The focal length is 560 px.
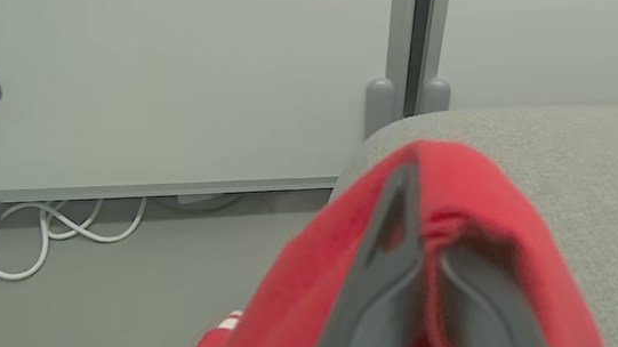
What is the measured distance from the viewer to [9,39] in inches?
28.16

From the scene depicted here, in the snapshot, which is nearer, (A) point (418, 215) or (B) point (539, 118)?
(A) point (418, 215)

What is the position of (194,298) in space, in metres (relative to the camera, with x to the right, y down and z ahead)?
(-0.143, 0.161, 0.776)

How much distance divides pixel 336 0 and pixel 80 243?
49.5 cm

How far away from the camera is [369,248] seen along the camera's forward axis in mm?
81

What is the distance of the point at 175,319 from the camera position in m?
0.75

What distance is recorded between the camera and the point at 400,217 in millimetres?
85

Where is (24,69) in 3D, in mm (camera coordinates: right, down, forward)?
(-329, -125, 736)

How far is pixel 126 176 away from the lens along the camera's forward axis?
831 millimetres

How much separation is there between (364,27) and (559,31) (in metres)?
0.27

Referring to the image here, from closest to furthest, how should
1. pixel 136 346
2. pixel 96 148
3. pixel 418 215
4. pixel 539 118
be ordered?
pixel 418 215, pixel 539 118, pixel 136 346, pixel 96 148

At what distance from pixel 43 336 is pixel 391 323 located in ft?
2.47

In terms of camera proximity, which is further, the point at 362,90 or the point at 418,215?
the point at 362,90

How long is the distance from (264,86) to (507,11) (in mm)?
337

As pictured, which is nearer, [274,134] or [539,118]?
[539,118]

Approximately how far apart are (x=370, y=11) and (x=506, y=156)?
377 millimetres

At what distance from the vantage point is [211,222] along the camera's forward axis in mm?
898

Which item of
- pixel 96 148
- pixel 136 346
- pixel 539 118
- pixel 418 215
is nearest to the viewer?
pixel 418 215

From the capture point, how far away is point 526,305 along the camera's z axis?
0.226 feet

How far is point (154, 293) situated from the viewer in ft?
2.57

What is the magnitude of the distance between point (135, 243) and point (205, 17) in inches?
13.66

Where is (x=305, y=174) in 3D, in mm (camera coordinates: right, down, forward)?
(-3, 0, 844)

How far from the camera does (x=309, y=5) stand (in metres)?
0.70
